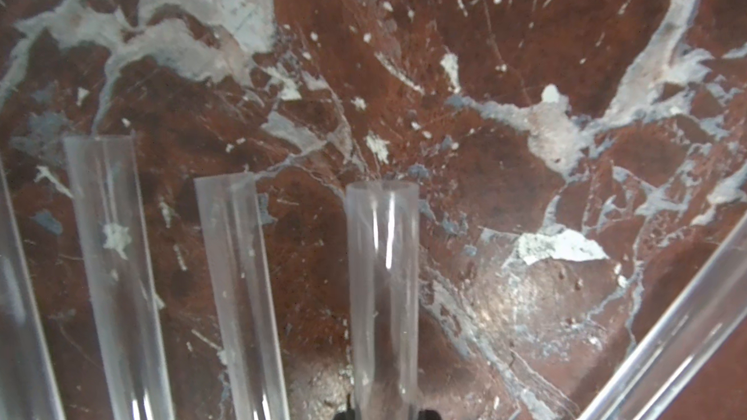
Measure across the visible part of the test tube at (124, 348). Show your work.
Physical span ≈ 1.9 cm
Edge pixels: (102, 352), (161, 342)
Span in pixels = √((161 - 102)² + (352 - 342)²) = 60 px
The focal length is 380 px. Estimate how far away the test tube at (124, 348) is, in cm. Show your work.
Distance from the camera = focal length × physical span / span in pixels = 380 × 1.9 / 60 = 12.0 cm
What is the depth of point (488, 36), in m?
0.107
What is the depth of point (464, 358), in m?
0.121
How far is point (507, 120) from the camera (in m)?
0.111
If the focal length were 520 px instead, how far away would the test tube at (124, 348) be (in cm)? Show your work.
Distance from the camera = focal length × physical span / span in pixels = 520 × 1.9 / 60 = 16.5 cm
